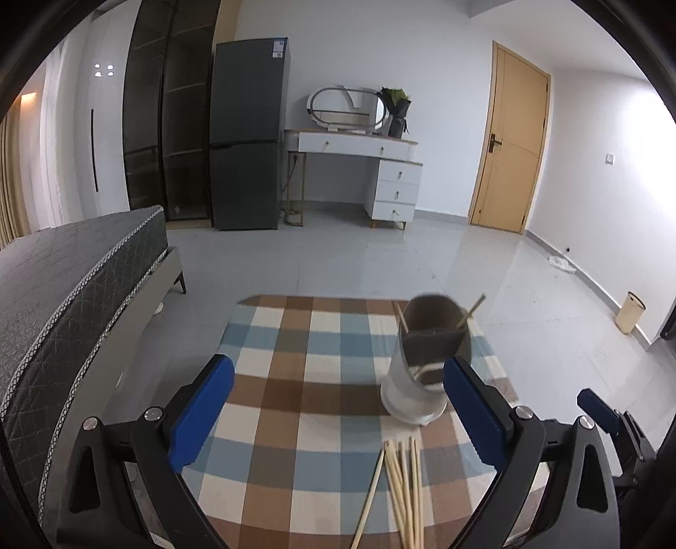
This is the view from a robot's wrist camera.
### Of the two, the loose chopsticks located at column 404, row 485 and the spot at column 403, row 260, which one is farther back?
the spot at column 403, row 260

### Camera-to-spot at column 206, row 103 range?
1.26 m

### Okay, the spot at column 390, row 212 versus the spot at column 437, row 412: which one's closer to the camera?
the spot at column 437, row 412

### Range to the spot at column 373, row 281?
1.37 m

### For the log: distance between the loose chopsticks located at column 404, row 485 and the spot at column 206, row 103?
2.05 m

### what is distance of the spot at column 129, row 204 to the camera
1.57 m

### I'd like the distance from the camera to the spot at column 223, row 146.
1.42 m

